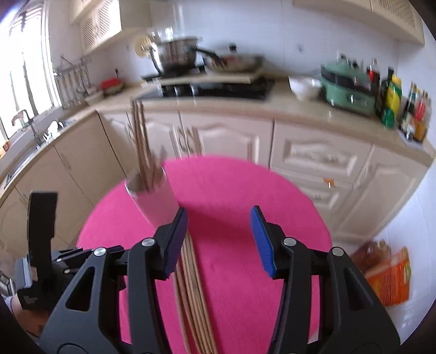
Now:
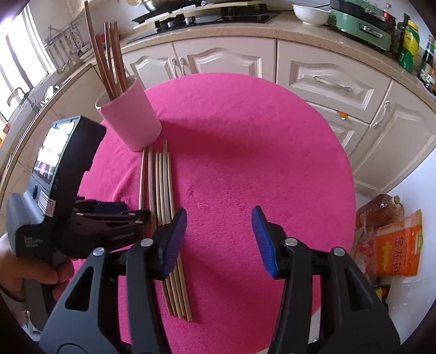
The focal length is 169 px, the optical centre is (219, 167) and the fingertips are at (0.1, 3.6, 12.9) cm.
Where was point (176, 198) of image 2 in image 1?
[200, 271]
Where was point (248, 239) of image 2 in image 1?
[257, 297]
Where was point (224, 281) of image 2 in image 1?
[241, 328]
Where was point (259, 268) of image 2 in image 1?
[266, 316]
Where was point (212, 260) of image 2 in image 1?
[232, 315]
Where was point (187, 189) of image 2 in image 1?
[209, 264]
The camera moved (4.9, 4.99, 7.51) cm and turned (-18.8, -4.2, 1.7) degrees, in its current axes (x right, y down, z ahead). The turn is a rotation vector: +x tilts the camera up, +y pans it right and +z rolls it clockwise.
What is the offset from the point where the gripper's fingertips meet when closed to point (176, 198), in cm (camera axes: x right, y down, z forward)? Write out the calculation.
Same point in image 1: (200, 271)
Lens distortion: large, but it has little effect on this depth
Corrected for the turn = (200, 271) rotated by (18.8, 4.2, -1.7) degrees = (216, 205)
Disparity in x = 216 - 176 = 40 px
Pixels from centre = 216 - 219 = -3 px
Depth = (focal length * move right - pixels from centre * move ahead) / disparity = (169 * 4.9 - (-3) * 7.51) / 40 = (828.1 - (-22.53)) / 40 = 850.63 / 40 = 21.3 cm
Right of the camera ~ -5.6 cm
Down from the camera ~ 4.1 cm
From the fingertips = (right, down, depth) - fingertips = (-5.6, 4.1, 21.3) - (0.1, 3.6, 12.9) = (-5.7, 0.5, 8.4) cm
Between the fingers? no
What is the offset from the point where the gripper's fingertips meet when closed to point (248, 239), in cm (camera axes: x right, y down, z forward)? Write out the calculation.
Same point in image 1: (257, 297)
Lens distortion: too large to triangulate
Depth ~ 17.3 cm
Right of the camera ~ 3.3 cm
Down from the camera ~ 8.0 cm
From the fingertips = (right, down, depth) - fingertips = (3.3, 8.0, 17.3) - (0.1, 3.6, 12.9) = (3.2, 4.4, 4.4) cm
Between the fingers? no
